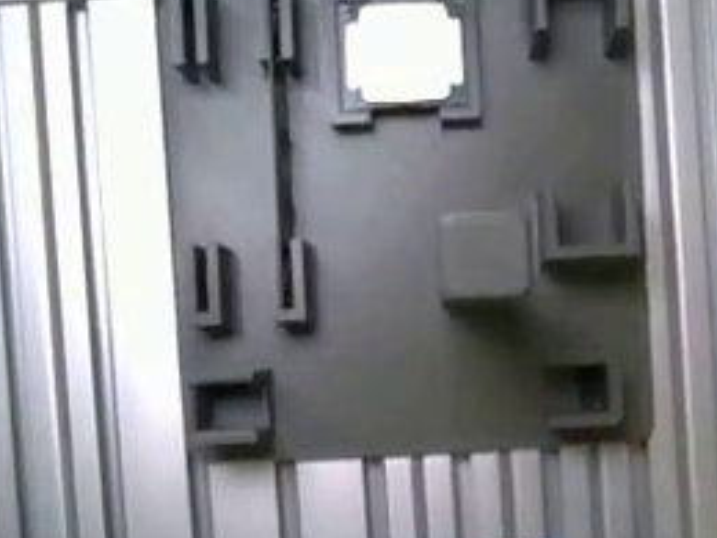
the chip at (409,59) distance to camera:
48.2 cm
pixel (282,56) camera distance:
47.7 cm
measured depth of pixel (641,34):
49.4 cm
